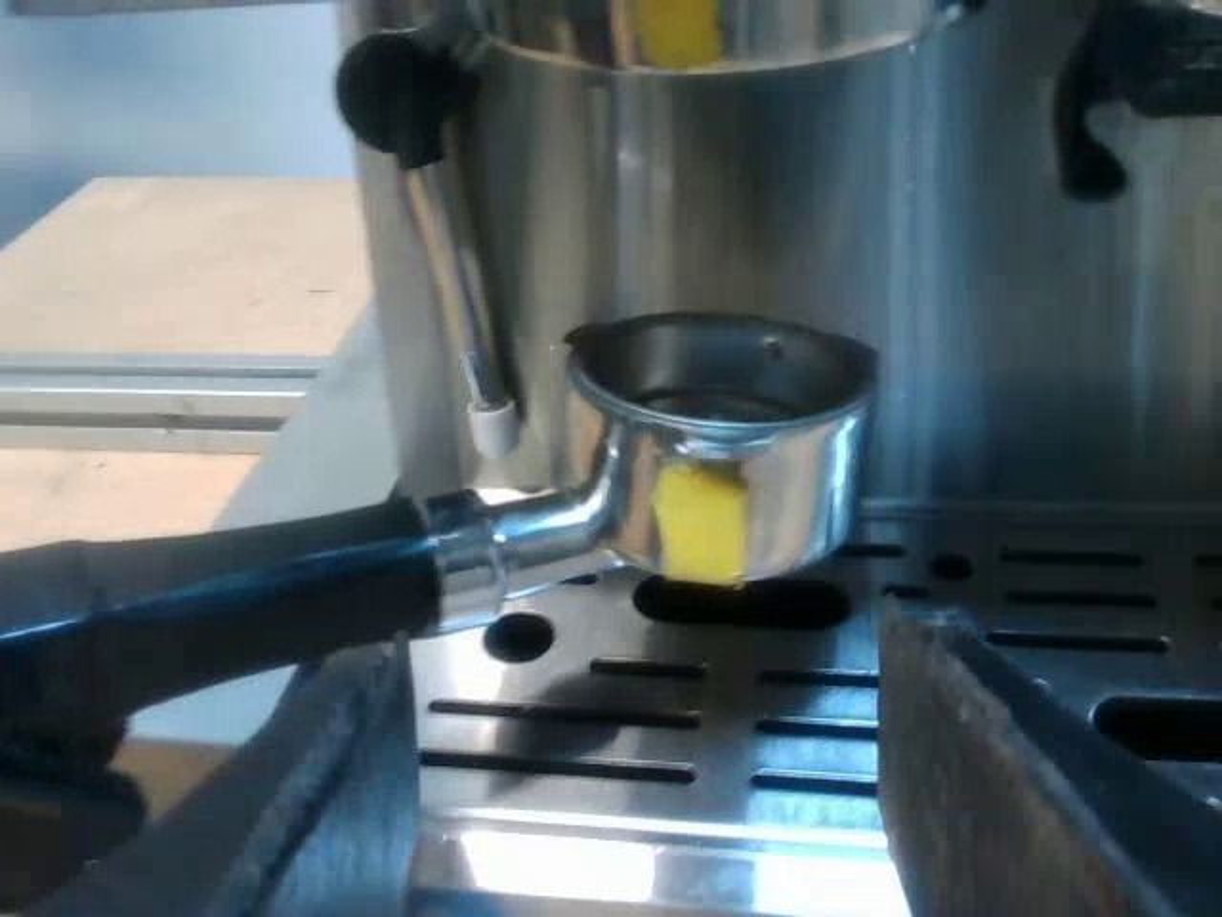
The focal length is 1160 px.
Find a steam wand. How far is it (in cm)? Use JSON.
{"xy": [455, 289], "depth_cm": 30.7}
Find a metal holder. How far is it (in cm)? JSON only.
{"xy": [726, 459], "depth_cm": 22.4}
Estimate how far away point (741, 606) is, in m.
0.304
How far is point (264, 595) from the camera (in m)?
0.213
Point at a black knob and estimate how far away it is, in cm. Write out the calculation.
Position in the image: (392, 92)
Edge pixels: (336, 70), (451, 117)
Span in the image = √((451 − 336)² + (117 − 70)²) = 124 px
Physical span ≈ 2.7 cm
Depth = focal length × physical span / span in the image = 1160 × 2.7 / 124 = 25.3 cm
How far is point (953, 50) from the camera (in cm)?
26.3
